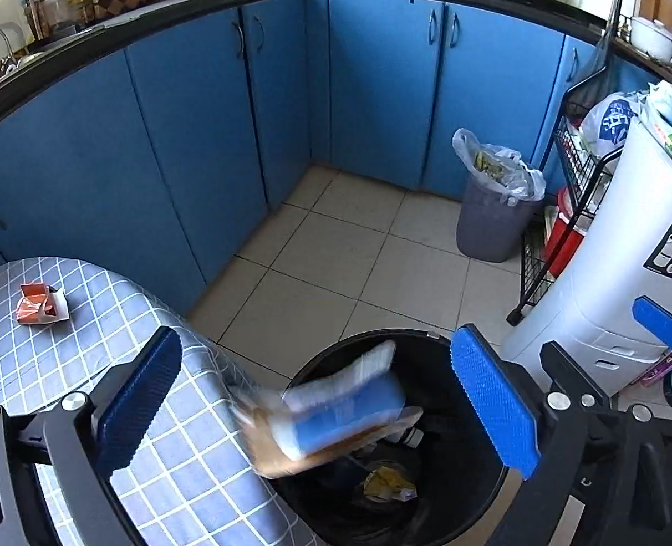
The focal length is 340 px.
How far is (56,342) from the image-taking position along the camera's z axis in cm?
22.6

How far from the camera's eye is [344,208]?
1223 millimetres

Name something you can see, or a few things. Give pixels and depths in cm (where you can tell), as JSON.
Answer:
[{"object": "plastic bag", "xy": [510, 172], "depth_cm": 87.6}, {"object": "black wire rack", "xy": [571, 194]}, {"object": "black trash bin", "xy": [448, 474], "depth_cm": 38.2}, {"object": "checked table", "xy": [183, 482], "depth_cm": 17.6}, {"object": "white appliance", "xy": [649, 271]}]

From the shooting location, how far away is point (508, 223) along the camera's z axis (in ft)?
3.00

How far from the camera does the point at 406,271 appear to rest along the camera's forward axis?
3.441ft

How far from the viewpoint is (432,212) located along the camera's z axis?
1220 millimetres

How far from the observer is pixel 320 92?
3.556 feet

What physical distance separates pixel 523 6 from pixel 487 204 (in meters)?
0.61

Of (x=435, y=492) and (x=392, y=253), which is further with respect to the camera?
(x=392, y=253)

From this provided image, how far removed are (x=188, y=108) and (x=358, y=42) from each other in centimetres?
60.1

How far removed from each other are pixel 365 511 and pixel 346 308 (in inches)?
24.27

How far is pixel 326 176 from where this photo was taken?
4.383 ft

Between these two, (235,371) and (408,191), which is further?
(408,191)

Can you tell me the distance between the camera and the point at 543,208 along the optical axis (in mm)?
992

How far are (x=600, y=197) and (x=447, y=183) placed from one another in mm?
666

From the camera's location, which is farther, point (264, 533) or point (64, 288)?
point (64, 288)

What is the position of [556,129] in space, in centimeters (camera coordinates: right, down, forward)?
(64.9, -39.3, 78.1)

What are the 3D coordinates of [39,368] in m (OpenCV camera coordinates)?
(-0.255, 0.093, 0.208)
